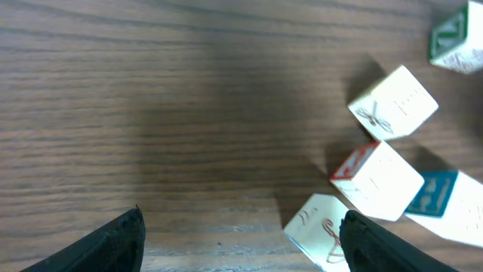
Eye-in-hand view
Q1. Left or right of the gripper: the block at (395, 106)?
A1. right

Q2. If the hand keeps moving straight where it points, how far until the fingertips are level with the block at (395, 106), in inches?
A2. 2.5

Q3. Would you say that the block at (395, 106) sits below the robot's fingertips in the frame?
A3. no

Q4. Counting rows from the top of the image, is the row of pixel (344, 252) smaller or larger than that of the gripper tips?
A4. larger

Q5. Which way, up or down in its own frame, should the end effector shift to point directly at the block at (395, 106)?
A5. up

